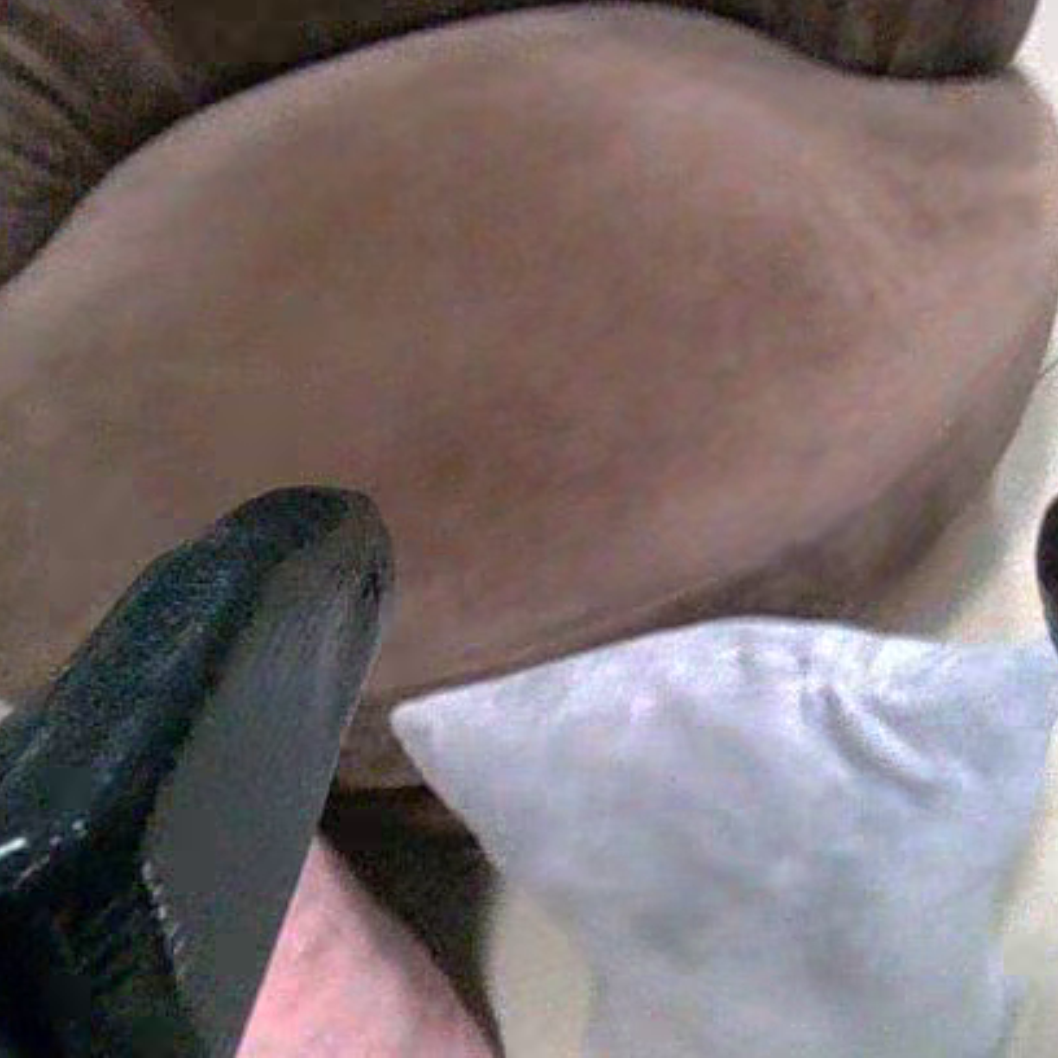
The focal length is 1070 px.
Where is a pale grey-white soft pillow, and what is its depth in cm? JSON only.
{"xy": [771, 818], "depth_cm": 43.0}
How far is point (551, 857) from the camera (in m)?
0.460
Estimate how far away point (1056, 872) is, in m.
0.742
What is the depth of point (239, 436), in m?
0.545
